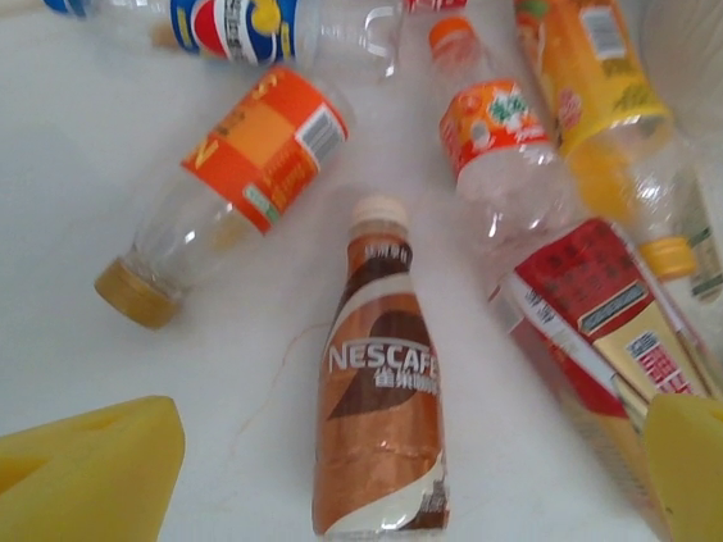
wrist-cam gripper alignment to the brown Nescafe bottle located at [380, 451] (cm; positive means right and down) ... (-1.2, 9.2)
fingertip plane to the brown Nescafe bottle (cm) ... 7.2
